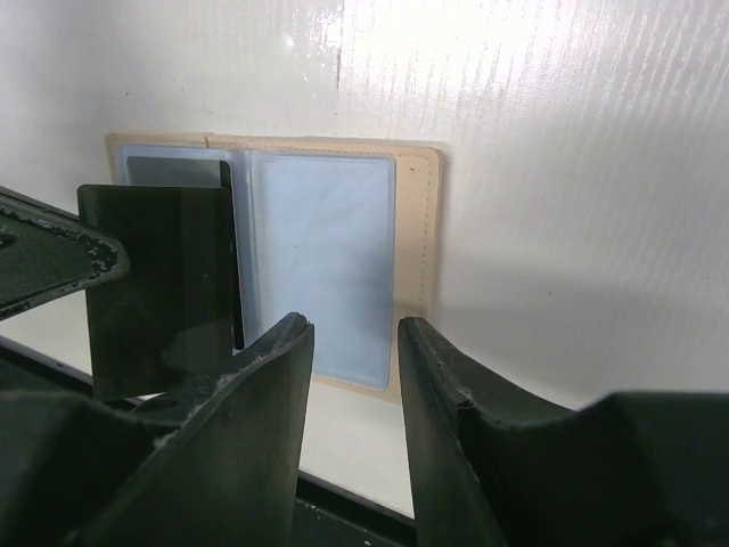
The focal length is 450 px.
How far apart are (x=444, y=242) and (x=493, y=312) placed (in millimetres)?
32

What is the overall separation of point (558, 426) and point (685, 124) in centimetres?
12.8

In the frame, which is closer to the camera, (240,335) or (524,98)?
(524,98)

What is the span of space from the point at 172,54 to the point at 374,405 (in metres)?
0.174

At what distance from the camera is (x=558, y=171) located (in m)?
0.144

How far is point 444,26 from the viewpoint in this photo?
14.4 centimetres

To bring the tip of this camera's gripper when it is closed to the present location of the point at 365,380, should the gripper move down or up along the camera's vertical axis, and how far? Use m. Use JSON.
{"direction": "down", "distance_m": 0.028}

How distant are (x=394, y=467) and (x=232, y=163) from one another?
0.502 ft

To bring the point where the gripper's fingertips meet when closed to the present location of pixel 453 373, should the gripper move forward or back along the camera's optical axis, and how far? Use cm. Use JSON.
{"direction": "back", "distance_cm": 5.5}

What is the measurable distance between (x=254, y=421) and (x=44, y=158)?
0.235m

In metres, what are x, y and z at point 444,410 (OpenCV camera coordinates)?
(0.015, 0.025, 0.078)

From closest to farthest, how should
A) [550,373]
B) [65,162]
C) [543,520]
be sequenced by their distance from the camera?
[543,520] → [550,373] → [65,162]

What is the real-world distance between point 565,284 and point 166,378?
15.8 cm

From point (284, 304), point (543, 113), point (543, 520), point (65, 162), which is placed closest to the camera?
point (543, 520)

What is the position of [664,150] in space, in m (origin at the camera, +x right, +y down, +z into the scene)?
(0.090, -0.035, 0.132)

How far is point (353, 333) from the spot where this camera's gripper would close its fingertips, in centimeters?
3.7

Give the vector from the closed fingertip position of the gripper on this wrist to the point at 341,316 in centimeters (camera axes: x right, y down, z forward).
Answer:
(-0.6, 0.0, 3.6)

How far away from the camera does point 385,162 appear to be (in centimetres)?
16.1

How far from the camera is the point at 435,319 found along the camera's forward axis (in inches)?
6.95

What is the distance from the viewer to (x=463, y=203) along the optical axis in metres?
0.159

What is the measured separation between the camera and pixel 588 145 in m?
0.139

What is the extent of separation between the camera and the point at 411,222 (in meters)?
0.163

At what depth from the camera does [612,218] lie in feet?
0.467

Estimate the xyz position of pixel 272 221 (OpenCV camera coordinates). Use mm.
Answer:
(-36, -20, 184)

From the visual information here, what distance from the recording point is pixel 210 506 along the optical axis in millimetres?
60

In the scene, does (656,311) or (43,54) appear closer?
(656,311)

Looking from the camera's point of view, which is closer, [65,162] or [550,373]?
[550,373]
